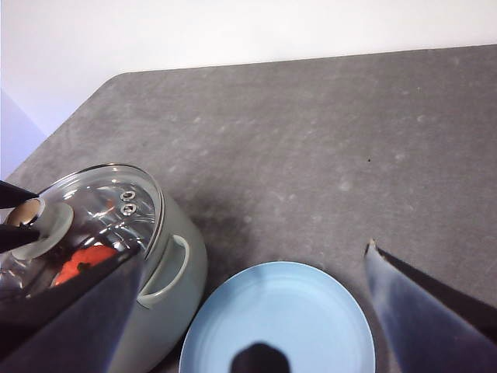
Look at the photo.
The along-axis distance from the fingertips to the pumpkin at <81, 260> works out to twenty-three centimetres.
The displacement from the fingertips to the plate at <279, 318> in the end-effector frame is three centimetres right, twenty-one centimetres down and twenty centimetres forward.
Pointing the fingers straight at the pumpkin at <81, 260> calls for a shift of twenty centimetres left and fifteen centimetres down.
